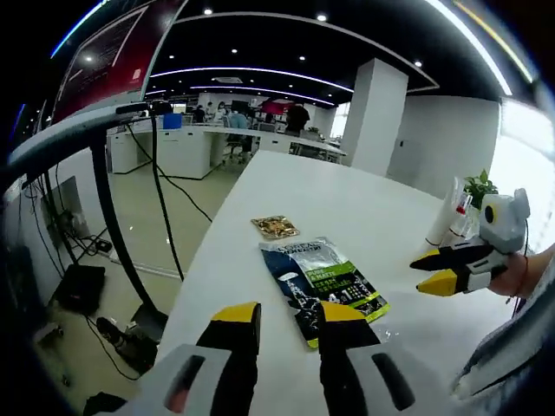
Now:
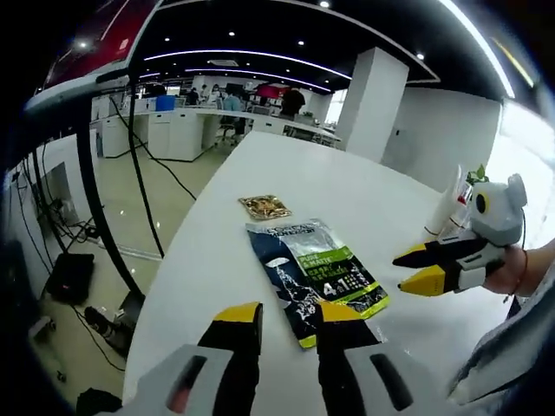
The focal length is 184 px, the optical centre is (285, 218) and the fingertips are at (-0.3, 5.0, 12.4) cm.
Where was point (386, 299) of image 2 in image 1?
[385, 306]
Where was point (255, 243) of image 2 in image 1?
[268, 260]
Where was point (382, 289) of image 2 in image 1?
[382, 298]
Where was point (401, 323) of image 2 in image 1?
[400, 328]
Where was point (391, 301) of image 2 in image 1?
[390, 308]
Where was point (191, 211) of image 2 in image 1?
[208, 232]
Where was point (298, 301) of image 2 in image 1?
[307, 309]
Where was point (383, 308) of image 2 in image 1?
[383, 315]
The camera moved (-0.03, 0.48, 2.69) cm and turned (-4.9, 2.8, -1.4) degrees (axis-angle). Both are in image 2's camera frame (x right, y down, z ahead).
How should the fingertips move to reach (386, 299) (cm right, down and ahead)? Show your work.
Match in image 1: (385, 306)
Lens distortion: too large to triangulate
Estimated depth ≈ 16.1 cm
Right of the camera ≈ 10.8 cm
Down from the camera ≈ 8.6 cm
Offset = (right, down, depth) - fingertips = (10.8, 8.6, 16.1) - (-0.3, 5.0, 12.4) = (11.1, 3.6, 3.7) cm
Between the fingers? no
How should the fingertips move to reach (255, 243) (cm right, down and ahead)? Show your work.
Match in image 1: (268, 260)
Lens distortion: small
Without the rotation = (268, 260) rotated by (4.9, -2.8, 1.4) degrees = (258, 243)
Disparity in x = 258 - 255 = 3 px, too small to triangulate
Estimated depth ≈ 19.9 cm
Right of the camera = (x - centre x) * depth / focal length = (255 - 285) * 19.9 / 184 = -3.2 cm
Down from the camera = (y - centre y) * depth / focal length = (243 - 218) * 19.9 / 184 = 2.7 cm
Offset = (right, down, depth) - fingertips = (-3.2, 2.7, 19.9) - (-0.3, 5.0, 12.4) = (-2.9, -2.3, 7.5) cm
Between the fingers? no
